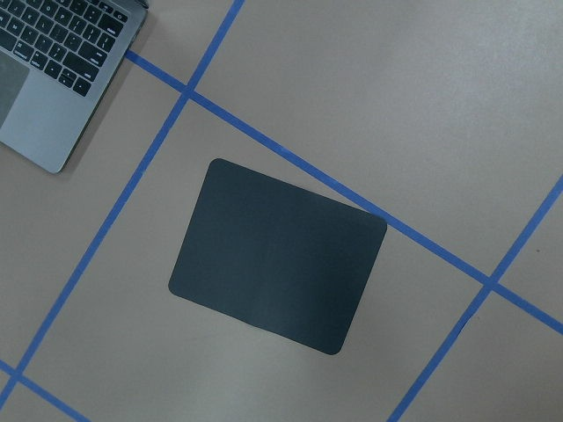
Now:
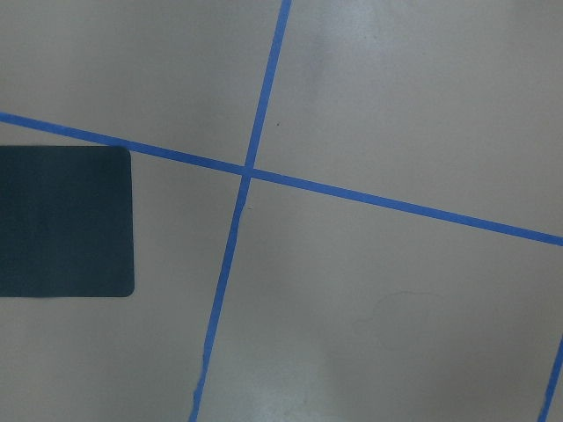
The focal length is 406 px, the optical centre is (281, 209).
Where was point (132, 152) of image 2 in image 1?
[389, 226]
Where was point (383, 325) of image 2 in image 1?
out of view
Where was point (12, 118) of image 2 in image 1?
[293, 156]
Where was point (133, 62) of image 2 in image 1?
[424, 146]
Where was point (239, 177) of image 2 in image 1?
[480, 285]
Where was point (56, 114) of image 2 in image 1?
[335, 167]
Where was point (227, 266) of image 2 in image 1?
[434, 363]
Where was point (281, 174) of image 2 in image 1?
[522, 298]
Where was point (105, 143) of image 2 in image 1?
[368, 210]
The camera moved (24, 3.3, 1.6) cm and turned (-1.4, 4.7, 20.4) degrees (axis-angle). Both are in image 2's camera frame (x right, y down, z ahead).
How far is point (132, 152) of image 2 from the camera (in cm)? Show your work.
In image 1: (389, 226)
Lens distortion: small
With the camera's turn undone = (389, 226) rotated by (1.4, -4.7, -20.4) degrees = (352, 184)
Shift in x = 352 - 132 = 220 px
Pixels from centre = 352 - 281 = 71 px
Depth = (focal length × move right - pixels from centre × move ahead) / shift = (406 × 24 - 71 × 1.6) / 220 = (9744 - 113.6) / 220 = 9630.4 / 220 = 43.8 cm
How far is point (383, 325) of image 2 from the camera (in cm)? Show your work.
In image 1: out of view, so can't triangulate
Depth ≈ 46.4 cm
